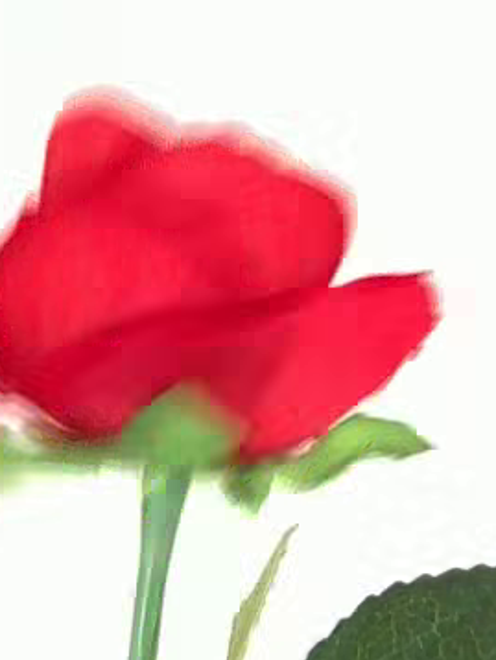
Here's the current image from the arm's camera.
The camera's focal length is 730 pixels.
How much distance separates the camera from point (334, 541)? 21.4 cm
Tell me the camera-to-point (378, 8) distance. 19.4 cm
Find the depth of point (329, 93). 19.6 cm
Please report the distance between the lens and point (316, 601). 21.6 cm
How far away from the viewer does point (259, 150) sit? 19.2 cm
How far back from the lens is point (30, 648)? 21.0 cm
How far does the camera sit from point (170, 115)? 19.2 cm
